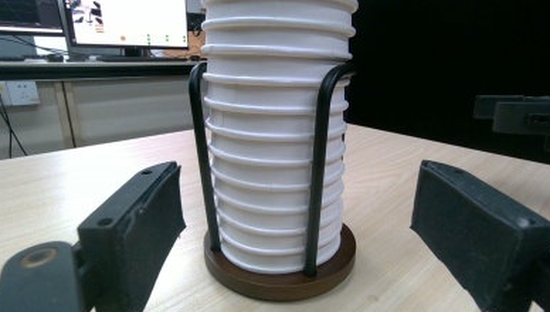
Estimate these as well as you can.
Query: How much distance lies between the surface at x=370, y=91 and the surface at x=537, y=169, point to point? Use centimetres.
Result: Looks like 54.5cm.
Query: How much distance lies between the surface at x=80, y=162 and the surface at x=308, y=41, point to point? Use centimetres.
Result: Looks like 37.3cm.
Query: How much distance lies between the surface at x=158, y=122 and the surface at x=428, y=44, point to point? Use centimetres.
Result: Looks like 120.8cm.
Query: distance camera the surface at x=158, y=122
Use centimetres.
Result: Looks like 150.1cm.
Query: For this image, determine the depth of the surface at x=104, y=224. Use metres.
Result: That's 0.064m.
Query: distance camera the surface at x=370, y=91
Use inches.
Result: 35.9in from the camera.
